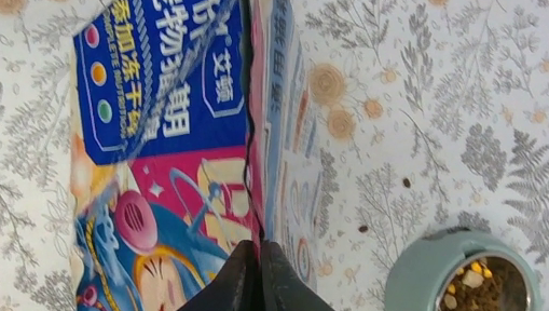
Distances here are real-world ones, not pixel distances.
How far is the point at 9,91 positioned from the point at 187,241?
26.9cm

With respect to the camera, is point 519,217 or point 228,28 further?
point 519,217

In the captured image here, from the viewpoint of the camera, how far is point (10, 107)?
37.5cm

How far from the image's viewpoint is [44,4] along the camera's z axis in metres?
0.386

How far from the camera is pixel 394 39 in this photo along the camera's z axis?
1.585 feet

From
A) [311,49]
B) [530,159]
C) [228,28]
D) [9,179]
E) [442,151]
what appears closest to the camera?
[228,28]

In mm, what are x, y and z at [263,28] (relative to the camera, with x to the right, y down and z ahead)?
(-4, -42, 160)

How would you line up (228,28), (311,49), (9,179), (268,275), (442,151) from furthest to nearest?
(442,151), (311,49), (9,179), (228,28), (268,275)

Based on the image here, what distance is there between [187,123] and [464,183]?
1.320ft

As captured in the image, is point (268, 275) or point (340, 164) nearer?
point (268, 275)

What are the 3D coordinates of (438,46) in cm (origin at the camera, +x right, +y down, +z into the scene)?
(17.0, -11.2, 49.8)

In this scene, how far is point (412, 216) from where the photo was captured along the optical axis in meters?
0.485

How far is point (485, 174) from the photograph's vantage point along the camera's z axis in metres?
0.514

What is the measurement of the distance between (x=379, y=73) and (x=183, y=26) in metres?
0.305

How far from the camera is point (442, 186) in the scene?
1.630 feet

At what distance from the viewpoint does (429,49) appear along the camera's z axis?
0.495 m

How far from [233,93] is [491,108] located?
434mm

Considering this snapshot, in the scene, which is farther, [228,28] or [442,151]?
[442,151]

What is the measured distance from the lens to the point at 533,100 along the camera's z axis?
0.535 meters

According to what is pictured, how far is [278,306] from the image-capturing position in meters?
0.089

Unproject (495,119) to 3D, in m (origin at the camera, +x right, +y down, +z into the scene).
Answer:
(0.241, -0.039, 0.519)

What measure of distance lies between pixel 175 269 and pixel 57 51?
0.266 metres

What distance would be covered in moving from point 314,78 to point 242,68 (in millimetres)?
306
